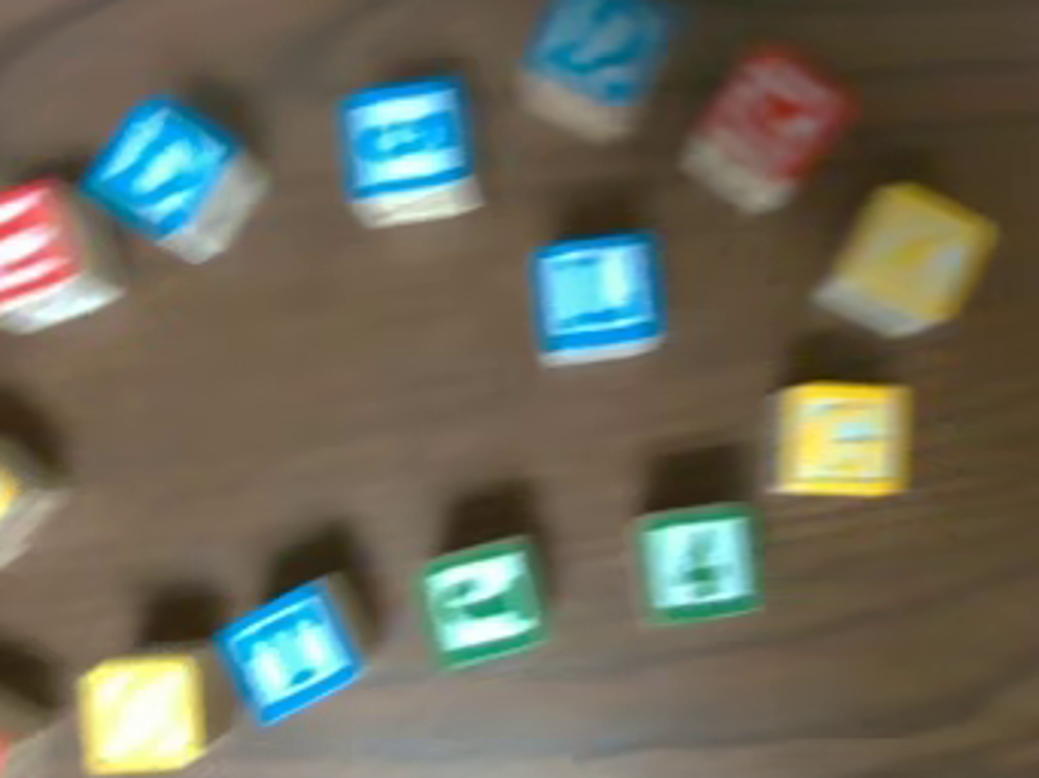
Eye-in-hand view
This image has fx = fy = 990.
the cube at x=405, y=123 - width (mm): 35
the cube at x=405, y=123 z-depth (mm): 277
